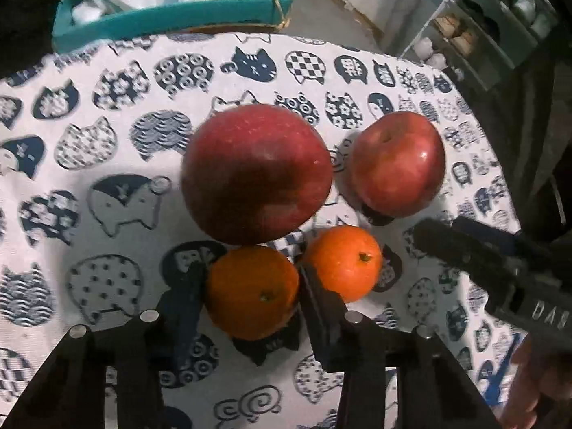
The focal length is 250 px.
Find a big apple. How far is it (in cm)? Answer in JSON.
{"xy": [256, 174], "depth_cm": 8.9}
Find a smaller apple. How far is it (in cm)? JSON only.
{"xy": [398, 164], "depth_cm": 12.3}
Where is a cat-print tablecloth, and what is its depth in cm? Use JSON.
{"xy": [48, 174], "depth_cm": 11.4}
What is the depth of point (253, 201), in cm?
9.5
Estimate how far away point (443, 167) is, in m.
0.123
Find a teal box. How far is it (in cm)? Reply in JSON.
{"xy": [170, 17], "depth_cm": 23.8}
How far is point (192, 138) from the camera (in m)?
0.103
